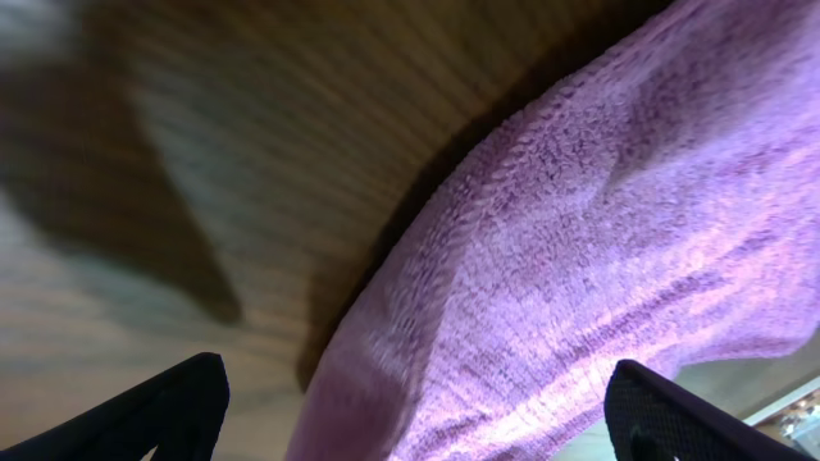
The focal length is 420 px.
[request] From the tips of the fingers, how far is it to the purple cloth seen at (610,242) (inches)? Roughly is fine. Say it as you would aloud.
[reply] three inches
